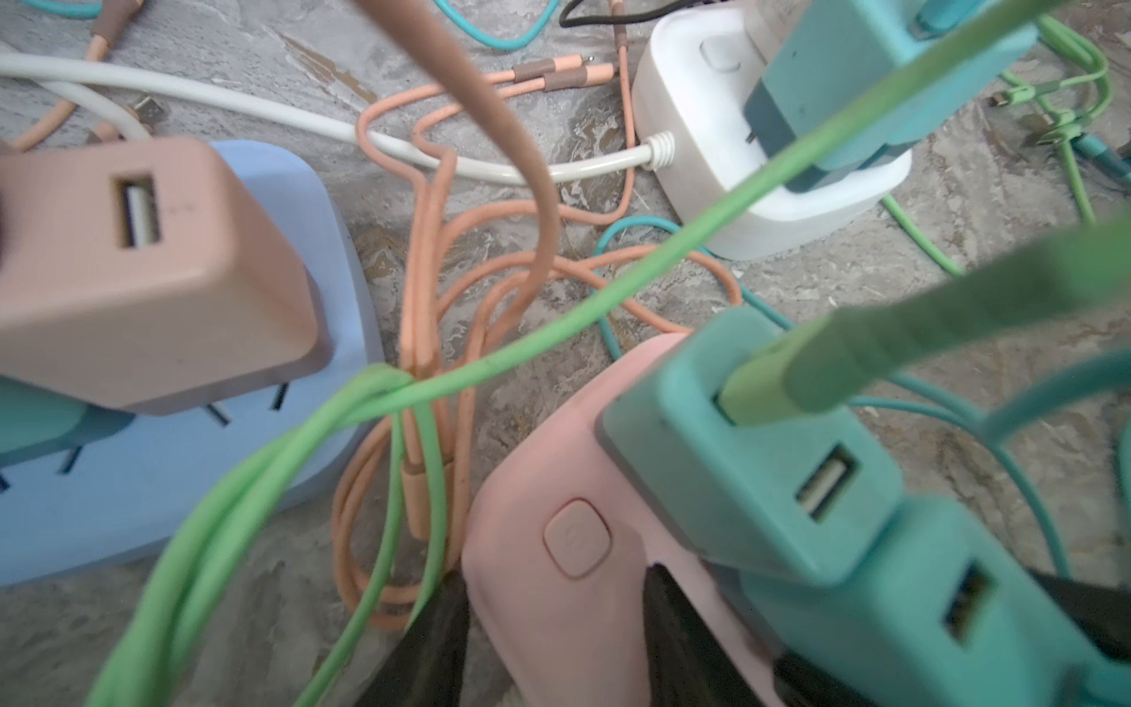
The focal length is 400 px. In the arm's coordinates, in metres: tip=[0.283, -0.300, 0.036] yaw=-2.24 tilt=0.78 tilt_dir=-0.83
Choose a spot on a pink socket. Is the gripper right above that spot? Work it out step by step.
Pink socket: pixel (569, 625)
Going straight down, the gripper lands at: (552, 592)
Offset right in the image: about 0.004 m
Offset up in the image: about -0.006 m
Image right, in the arm's axes = (cos(yaw), sin(yaw)) = (cos(-2.24), sin(-2.24)) = (-0.620, -0.784)
Image up, in the arm's axes = (-sin(yaw), cos(yaw)) = (0.784, -0.620)
Move = offset right * image right + offset up * image up = 0.004 * (-0.620, -0.784) + (-0.006) * (0.784, -0.620) = (-0.007, 0.001) m
Target = tip + move = (0.283, -0.300) + (-0.007, 0.001) = (0.276, -0.299) m
Distance to move = sqrt((-0.007)^2 + 0.001^2) = 0.007 m
Lined up (within 0.02 m)? 0.007 < 0.02, so yes
